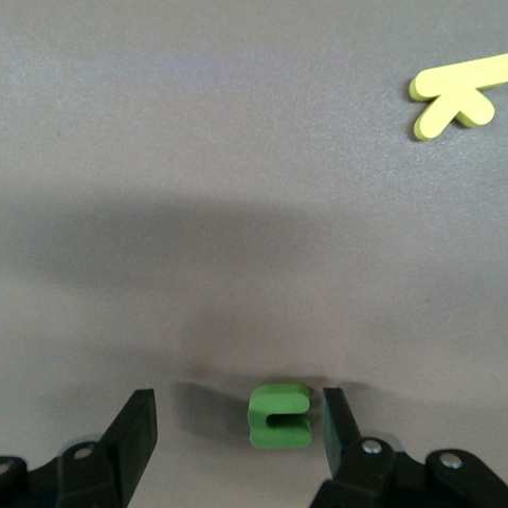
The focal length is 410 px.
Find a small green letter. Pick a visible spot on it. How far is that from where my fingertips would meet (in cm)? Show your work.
Where the fingertips would meet: pixel (238, 404), depth ≈ 16.4 cm
Small green letter: pixel (278, 406), depth ≈ 15.3 cm
Forward = object depth - fingertip depth = 15.3 - 16.4 = -1.1 cm
Right of the fingertips ≈ 1.6 cm
Down from the fingertips ≈ -0.3 cm
Straight-line distance = √(forward² + right² + down²) = √((-1.1)² + 1.6² + (-0.3)²) = 2.0 cm
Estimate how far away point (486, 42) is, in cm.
13.7
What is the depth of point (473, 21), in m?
0.136
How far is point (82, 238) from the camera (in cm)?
15.5
